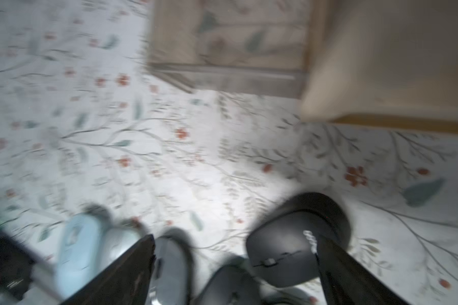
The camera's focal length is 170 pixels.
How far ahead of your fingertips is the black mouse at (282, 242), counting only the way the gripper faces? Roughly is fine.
Approximately 4 centimetres
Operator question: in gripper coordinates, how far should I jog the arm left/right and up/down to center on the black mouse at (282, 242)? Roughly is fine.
Right 4 centimetres, down 5 centimetres
